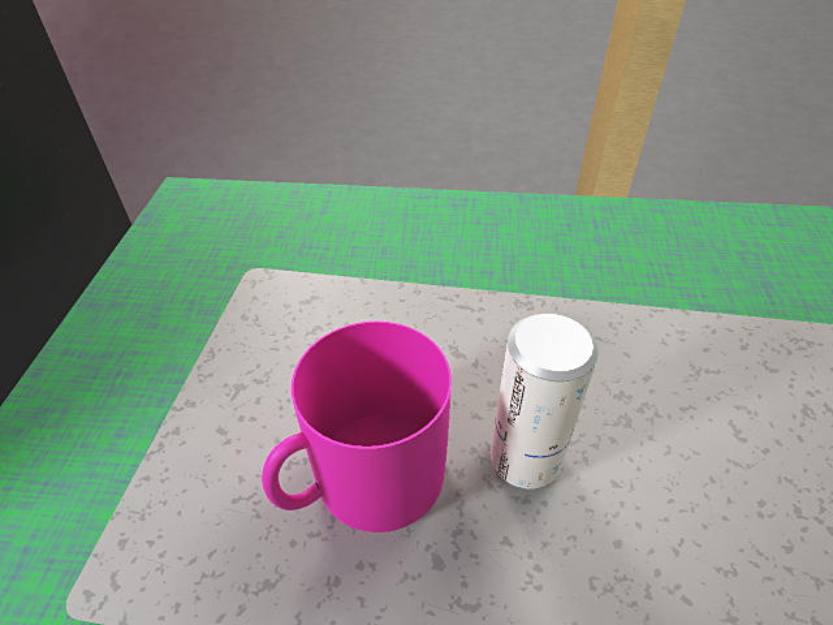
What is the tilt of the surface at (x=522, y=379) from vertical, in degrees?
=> 0°
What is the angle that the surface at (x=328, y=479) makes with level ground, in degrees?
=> 89°
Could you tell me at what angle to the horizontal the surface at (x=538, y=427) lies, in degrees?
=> 90°
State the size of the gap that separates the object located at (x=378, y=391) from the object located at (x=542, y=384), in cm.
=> 3.3 cm
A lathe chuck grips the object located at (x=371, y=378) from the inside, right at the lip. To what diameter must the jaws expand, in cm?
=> 9.5 cm
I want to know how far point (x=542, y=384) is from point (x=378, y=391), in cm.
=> 14.9 cm
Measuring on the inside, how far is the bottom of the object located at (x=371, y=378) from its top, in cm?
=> 10.5 cm
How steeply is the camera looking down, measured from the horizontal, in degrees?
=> 45°
